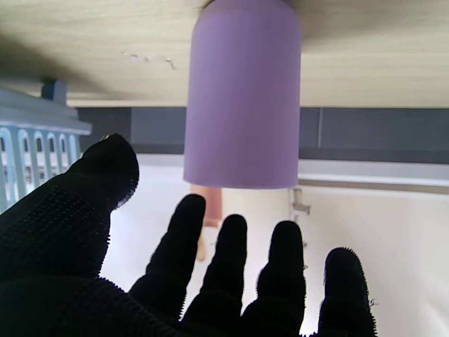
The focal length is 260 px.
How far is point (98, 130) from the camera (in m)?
0.570
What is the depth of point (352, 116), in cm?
43.5
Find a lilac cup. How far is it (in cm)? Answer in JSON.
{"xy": [242, 94], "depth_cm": 12.4}
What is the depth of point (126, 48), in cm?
21.3
